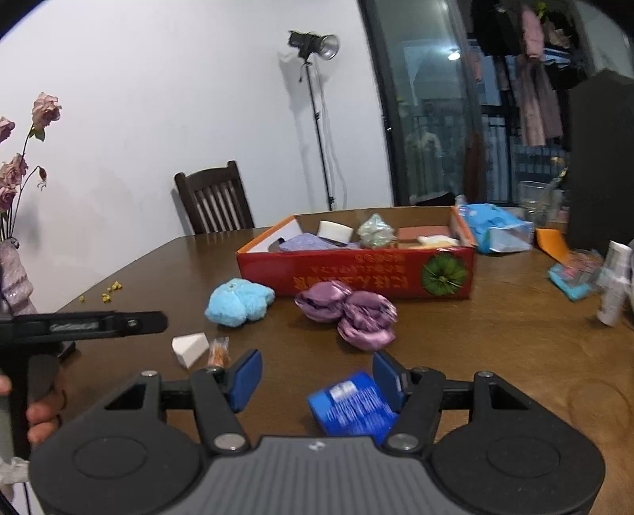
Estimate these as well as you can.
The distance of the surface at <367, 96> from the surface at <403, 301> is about 69 inches.
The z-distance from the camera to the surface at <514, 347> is 9 inches.
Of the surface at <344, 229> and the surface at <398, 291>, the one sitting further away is the surface at <344, 229>.
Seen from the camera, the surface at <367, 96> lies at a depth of 62 inches.
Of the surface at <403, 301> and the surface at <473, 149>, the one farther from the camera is the surface at <473, 149>.
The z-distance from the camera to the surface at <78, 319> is 6 inches.
